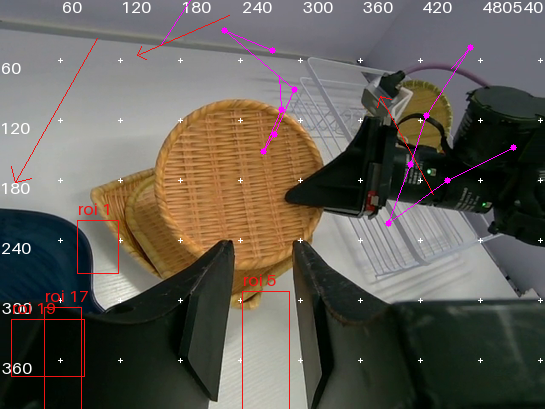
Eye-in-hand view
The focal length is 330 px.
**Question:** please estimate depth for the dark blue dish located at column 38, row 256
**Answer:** 33.3 cm

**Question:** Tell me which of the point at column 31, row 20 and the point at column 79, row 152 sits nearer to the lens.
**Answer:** the point at column 79, row 152

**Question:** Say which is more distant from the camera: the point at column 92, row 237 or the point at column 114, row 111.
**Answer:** the point at column 114, row 111

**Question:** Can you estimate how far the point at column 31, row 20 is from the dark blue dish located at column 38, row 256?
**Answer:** 42.0 cm

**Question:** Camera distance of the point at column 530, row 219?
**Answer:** 29.3 cm

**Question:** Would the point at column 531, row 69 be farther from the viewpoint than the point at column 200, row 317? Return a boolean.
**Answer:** true

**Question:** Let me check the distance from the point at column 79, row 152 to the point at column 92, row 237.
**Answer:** 12.3 cm

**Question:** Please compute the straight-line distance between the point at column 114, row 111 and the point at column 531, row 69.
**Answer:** 78.7 cm

